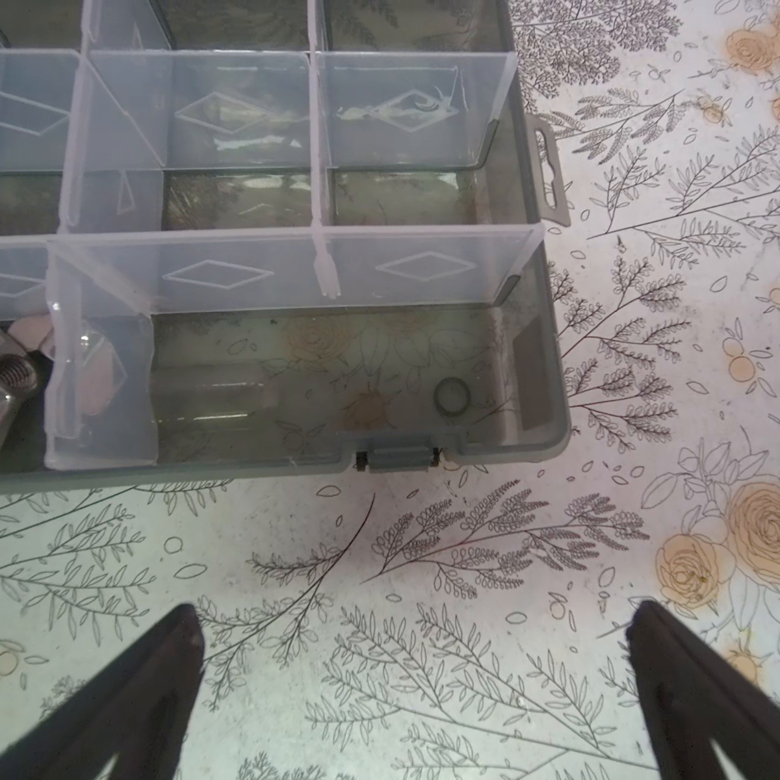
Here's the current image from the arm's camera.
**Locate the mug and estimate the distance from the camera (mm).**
not found

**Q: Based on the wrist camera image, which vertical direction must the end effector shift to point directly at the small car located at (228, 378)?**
can't see any small car

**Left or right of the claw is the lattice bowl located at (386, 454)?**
no lattice bowl in this image

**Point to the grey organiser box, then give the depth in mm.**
(556, 405), 140 mm

